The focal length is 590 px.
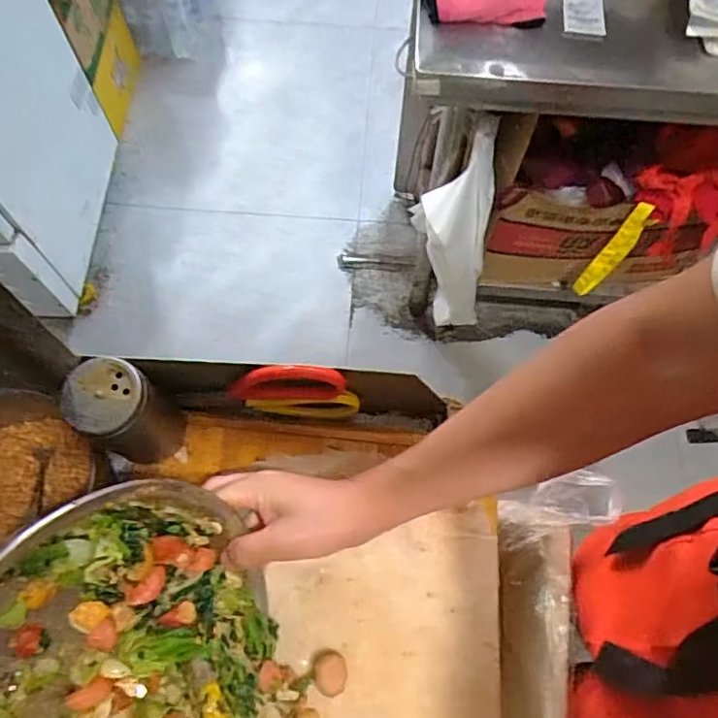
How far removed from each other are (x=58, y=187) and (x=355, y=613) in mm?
1221

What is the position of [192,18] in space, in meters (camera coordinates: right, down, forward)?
(-0.428, -0.875, 1.510)

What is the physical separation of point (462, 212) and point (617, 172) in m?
0.31

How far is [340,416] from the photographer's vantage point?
1.881ft

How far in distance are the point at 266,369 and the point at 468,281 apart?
733 millimetres

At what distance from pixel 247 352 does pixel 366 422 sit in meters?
0.84

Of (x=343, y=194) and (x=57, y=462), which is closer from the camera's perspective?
(x=57, y=462)

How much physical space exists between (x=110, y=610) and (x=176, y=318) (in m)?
1.05

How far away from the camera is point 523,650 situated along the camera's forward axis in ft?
2.17

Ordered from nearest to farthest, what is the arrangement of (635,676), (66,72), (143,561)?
(143,561)
(635,676)
(66,72)

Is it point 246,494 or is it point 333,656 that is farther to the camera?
point 333,656

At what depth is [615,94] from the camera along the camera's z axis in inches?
30.59

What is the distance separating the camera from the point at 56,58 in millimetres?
1213

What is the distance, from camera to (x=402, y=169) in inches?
58.51

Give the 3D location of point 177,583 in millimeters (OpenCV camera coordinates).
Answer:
(-135, 167, 436)

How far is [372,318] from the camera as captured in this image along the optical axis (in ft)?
4.79

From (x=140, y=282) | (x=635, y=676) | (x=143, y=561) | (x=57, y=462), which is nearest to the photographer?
(x=143, y=561)

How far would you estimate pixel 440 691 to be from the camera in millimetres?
465

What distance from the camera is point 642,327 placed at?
335 mm

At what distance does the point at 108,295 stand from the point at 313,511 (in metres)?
1.18

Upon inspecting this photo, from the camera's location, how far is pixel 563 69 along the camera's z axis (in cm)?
75.9

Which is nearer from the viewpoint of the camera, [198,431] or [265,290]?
[198,431]

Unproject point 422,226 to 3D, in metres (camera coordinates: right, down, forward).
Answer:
(0.116, -0.242, 1.074)
